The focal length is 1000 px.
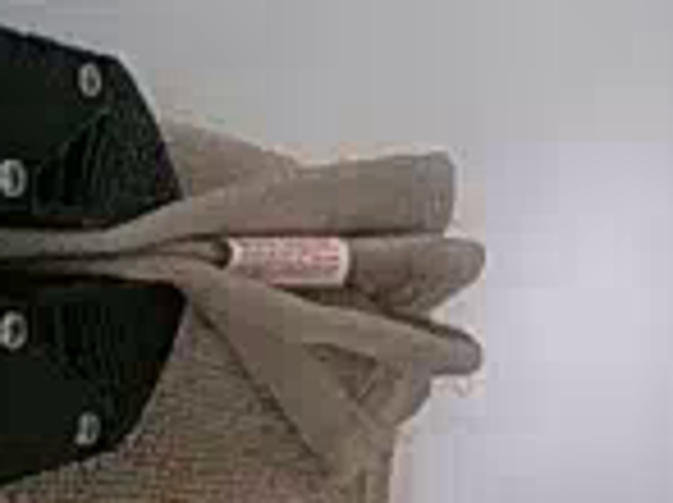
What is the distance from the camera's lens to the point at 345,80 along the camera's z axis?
14.42 inches

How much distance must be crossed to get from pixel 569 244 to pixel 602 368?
0.05 m

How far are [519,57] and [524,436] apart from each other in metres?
0.16

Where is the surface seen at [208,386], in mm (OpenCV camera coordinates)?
(-33, 37, 280)

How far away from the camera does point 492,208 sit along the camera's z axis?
1.224 feet

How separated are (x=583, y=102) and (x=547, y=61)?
2.4 centimetres

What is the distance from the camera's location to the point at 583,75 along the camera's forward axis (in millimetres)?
426

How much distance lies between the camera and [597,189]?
402mm

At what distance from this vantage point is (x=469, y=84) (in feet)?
1.29

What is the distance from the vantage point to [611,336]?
0.37 meters

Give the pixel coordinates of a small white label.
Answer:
(290,258)

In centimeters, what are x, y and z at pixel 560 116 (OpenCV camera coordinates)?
(9.5, -5.7, 40.9)

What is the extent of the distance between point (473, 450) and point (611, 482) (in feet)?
0.19

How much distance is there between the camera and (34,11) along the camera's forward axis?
1.066ft

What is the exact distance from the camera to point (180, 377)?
27.8 centimetres
